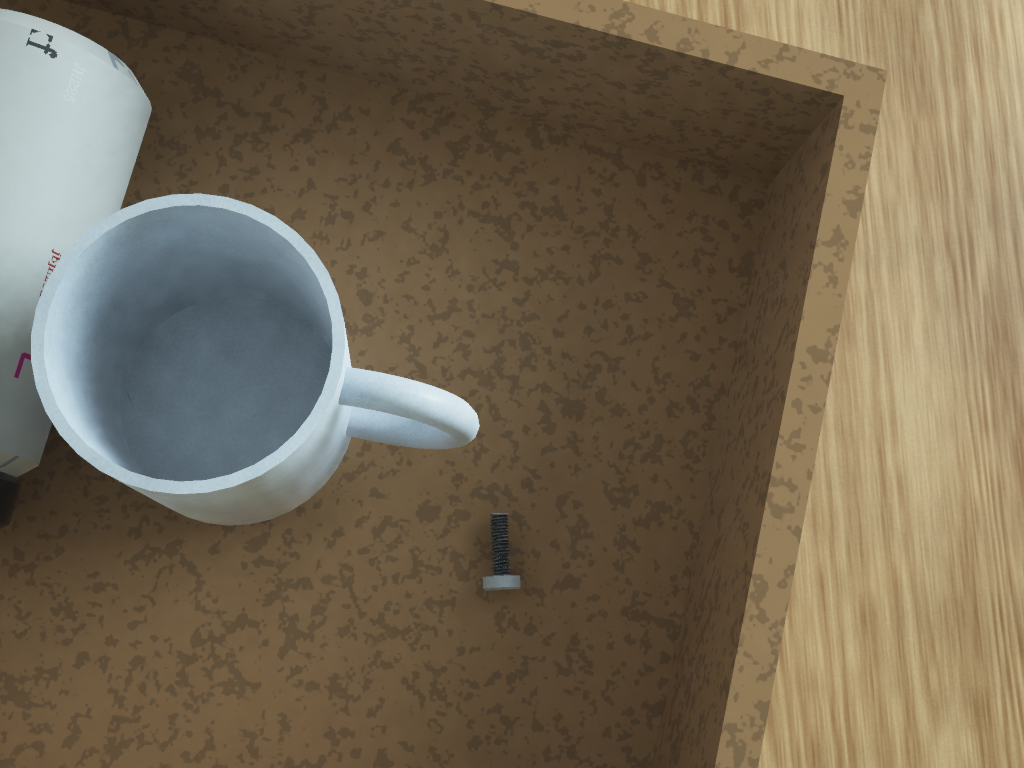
**Question:** how far is it the point at (734, 435) to the bolt near (500, 556)
Give it in centimetres. Round it.
**Answer:** 8

**Question:** Estimate how far from the lens the bolt near (500, 556) is. Give it in centimetres. Round it.
**Answer:** 38

**Question:** From this vantage point, how far off is the point at (614, 703)? Give it in centimetres. Round it.
**Answer:** 38

**Question:** How far does the mug near (215, 362) sit from the point at (2, 54)? Give it in centimetres. Round it.
**Answer:** 11

**Question:** How far away from the viewer does the mug near (215, 362) sit? Give it in centimetres. Round it.
**Answer:** 39

